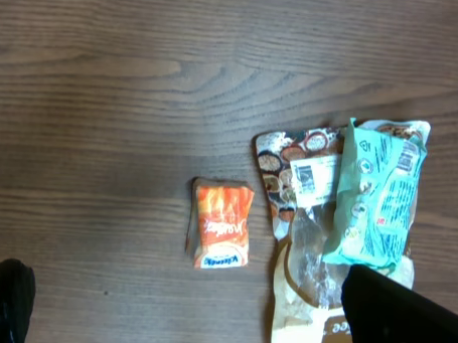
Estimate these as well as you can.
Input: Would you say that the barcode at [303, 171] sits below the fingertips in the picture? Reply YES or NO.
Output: NO
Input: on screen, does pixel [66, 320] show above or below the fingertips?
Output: below
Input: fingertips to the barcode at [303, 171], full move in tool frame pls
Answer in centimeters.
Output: 10.0 cm right, 5.6 cm down and 17.5 cm forward
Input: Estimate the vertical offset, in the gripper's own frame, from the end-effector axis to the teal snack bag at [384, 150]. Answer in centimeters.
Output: 3.4 cm down
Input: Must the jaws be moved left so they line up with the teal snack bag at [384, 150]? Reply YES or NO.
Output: NO
